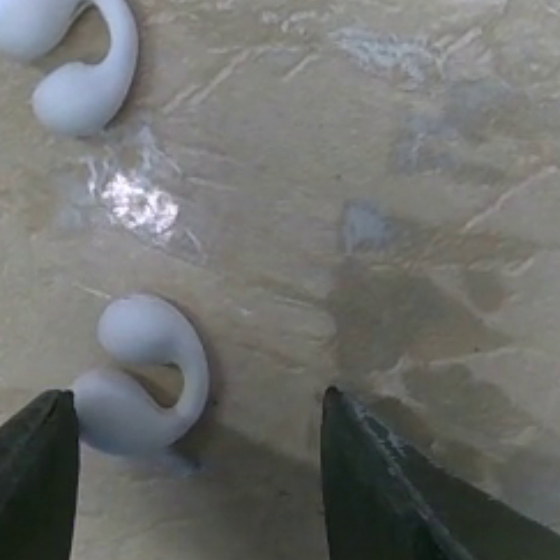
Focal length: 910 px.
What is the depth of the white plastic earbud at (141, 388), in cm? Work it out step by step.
Real size ≈ 2.8 cm
Endpoints: (115, 452), (174, 309)
Size in the image = √((174 - 115)² + (452 - 309)²) = 155 px
Distance = focal length · real size / size in the image = 910 · 2.8 / 155 = 16.4 cm
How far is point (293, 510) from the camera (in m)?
0.161
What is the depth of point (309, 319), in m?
0.152
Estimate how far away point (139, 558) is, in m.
0.173
